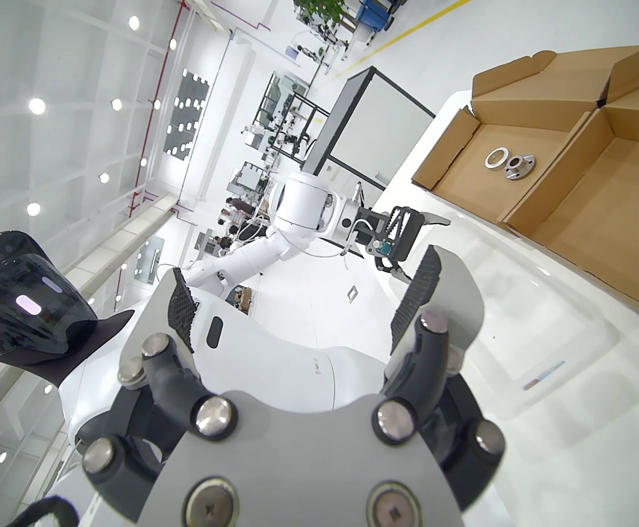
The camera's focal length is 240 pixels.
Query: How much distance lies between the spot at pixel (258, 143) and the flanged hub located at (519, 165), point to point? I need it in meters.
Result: approximately 5.13 metres
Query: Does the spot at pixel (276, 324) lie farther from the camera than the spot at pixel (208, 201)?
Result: nope
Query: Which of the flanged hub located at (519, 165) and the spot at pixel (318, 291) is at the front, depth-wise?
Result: the flanged hub located at (519, 165)
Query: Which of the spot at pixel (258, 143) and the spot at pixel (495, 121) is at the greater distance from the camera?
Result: the spot at pixel (258, 143)
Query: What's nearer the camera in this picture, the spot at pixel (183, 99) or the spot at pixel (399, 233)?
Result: the spot at pixel (399, 233)
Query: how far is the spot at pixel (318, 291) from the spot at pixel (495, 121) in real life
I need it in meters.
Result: approximately 3.03 metres
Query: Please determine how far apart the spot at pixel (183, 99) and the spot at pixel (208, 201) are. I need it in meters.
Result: approximately 2.24 metres
